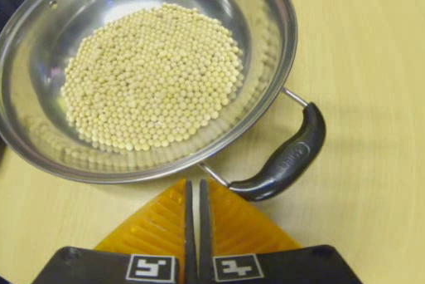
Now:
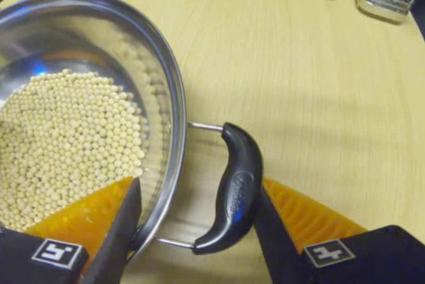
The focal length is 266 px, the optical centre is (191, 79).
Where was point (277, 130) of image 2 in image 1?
[351, 32]
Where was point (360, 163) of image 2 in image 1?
[409, 54]
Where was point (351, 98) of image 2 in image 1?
[390, 16]
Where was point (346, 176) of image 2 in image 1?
[403, 61]
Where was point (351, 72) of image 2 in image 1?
[386, 2]
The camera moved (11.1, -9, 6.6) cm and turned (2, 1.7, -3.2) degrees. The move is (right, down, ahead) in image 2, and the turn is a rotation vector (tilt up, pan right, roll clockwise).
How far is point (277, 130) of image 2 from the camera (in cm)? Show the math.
In image 1: (351, 32)
Lens distortion: too large to triangulate
Depth by eye ~ 20.8 cm
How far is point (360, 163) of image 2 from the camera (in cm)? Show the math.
In image 1: (409, 54)
Lens distortion: too large to triangulate
Depth by eye ~ 18.1 cm
